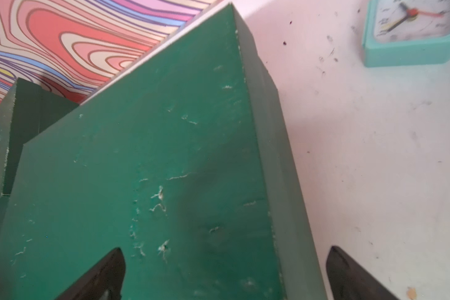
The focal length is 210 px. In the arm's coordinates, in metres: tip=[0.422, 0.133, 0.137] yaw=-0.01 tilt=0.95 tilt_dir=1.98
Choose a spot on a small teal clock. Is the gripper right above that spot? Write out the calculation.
Small teal clock: pixel (412, 22)
Going straight down, the gripper lands at: (234, 257)
Error right in the picture ≈ 0.119 m
Error up in the picture ≈ 0.159 m
Picture right, in the arm's axes = (cos(yaw), sin(yaw)) = (cos(-0.01), sin(-0.01)) = (1.000, -0.010)
Picture up, in the arm's axes = (-sin(yaw), cos(yaw)) = (0.010, 1.000)
Move = error right × picture right + error up × picture up = 0.119 × (1.000, -0.010) + 0.159 × (0.010, 1.000) = (0.121, 0.158) m
Target = tip + move = (0.422, 0.133) + (0.121, 0.158) = (0.543, 0.291) m
Distance to move = √(0.121² + 0.158²) = 0.199 m
Lined up (within 0.02 m)? 0.199 ≥ 0.02, so no
